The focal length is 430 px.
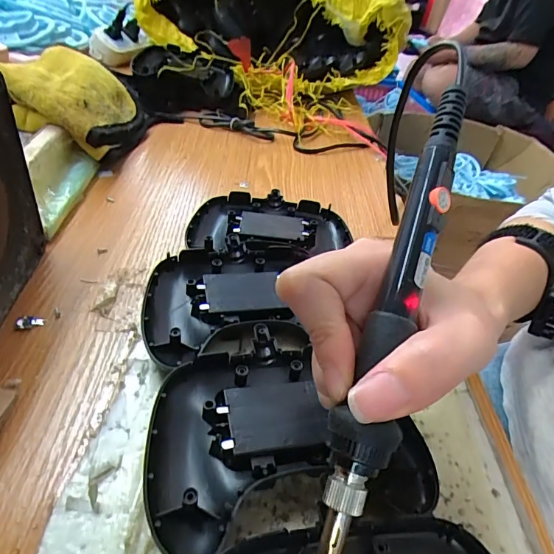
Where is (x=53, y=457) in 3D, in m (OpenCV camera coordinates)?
(-0.101, 0.081, 0.193)

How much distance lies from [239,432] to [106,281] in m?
0.151

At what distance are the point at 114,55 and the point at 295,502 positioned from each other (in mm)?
699

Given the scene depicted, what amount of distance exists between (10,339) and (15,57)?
1.709 feet

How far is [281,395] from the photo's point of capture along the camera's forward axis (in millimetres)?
214

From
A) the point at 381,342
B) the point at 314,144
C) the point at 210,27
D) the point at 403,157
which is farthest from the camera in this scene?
the point at 403,157

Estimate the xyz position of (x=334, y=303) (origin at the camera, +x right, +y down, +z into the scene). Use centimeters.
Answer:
(1.9, 0.9, 14.1)

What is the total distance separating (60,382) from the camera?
0.225 meters

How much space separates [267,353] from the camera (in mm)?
237

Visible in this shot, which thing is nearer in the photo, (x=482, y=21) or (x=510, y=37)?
(x=510, y=37)

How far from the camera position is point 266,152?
49.6 cm

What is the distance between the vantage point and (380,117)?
5.057ft

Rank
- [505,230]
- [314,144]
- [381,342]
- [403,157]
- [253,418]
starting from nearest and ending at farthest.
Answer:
[381,342] < [253,418] < [505,230] < [314,144] < [403,157]

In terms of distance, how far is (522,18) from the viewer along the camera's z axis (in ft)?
5.532

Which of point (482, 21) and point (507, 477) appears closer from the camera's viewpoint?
point (507, 477)

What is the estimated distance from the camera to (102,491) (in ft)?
0.597

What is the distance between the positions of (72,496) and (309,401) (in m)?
0.111

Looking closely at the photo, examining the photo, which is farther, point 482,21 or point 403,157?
point 482,21

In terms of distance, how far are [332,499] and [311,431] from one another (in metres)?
0.066

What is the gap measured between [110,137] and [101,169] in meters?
0.032

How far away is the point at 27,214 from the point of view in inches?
11.08

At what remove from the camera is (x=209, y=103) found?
55.4cm

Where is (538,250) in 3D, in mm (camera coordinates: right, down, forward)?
(173, -18, 284)
